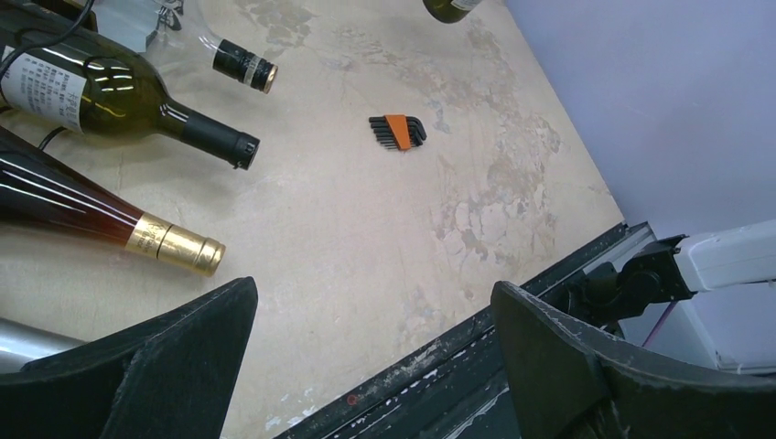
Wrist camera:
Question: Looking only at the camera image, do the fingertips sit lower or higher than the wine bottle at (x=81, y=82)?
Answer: lower

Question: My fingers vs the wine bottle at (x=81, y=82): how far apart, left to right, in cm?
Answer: left by 21 cm

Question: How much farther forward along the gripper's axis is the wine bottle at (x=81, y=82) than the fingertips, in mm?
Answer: roughly 169 mm

